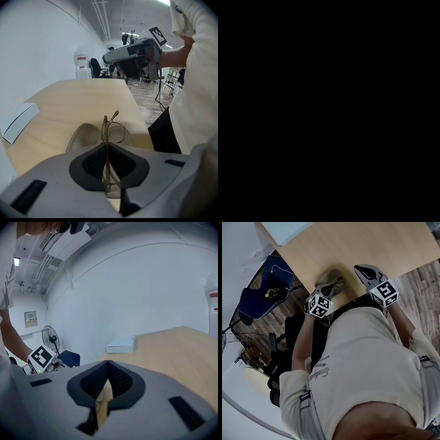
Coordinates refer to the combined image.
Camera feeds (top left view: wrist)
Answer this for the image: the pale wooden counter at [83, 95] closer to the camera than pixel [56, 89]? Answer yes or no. yes
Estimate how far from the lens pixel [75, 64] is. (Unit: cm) about 116.8 cm
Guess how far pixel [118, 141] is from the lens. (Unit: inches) about 7.4 in
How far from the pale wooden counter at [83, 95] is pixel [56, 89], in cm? about 38.1 cm
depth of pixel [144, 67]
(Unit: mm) about 139 mm
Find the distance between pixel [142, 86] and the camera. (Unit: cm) about 279.2 cm
